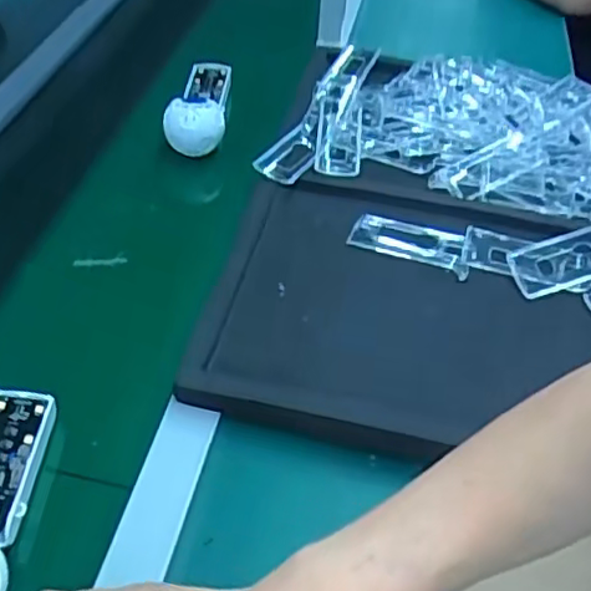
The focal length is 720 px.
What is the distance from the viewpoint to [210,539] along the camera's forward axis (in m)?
0.520

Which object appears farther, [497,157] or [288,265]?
[497,157]

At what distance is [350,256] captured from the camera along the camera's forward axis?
649 millimetres

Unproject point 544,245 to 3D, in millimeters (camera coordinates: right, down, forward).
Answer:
(218, -44, 640)

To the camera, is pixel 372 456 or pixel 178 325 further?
pixel 178 325

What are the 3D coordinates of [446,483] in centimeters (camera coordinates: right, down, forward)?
(6.6, 8.3, 32.4)

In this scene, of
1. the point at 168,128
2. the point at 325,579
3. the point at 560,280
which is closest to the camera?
the point at 325,579

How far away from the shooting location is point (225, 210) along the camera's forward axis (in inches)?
31.59

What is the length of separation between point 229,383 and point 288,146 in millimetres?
337

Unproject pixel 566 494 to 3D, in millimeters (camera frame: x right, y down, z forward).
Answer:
(116, 85, 317)

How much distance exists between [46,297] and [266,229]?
0.217 m

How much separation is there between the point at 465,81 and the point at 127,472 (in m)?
0.576

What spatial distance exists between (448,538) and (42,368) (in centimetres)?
47.7

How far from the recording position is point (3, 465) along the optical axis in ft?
1.567

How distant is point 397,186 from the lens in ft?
2.344

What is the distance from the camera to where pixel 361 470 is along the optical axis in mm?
521

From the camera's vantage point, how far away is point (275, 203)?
0.709m

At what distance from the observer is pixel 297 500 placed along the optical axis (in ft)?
1.722

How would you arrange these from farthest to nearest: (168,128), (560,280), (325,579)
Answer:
(168,128) > (560,280) > (325,579)

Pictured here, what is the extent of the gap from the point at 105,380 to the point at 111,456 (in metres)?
0.080

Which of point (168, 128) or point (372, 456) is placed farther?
point (168, 128)

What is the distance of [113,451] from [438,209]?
0.396m

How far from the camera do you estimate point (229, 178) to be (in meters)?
0.812
